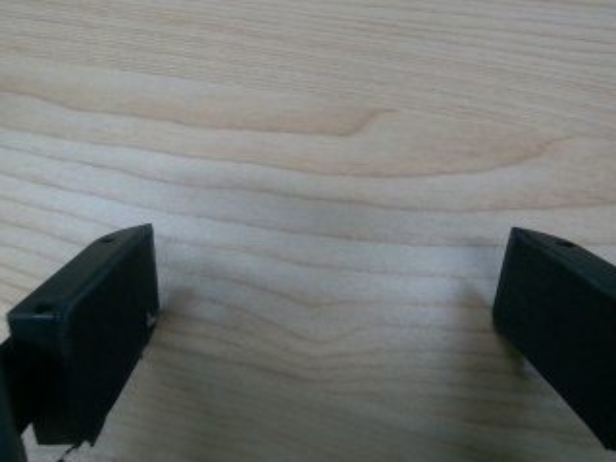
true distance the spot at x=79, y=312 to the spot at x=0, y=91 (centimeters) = 12.0
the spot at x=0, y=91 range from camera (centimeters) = 13.6
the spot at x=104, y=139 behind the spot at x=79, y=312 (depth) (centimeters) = 6.9
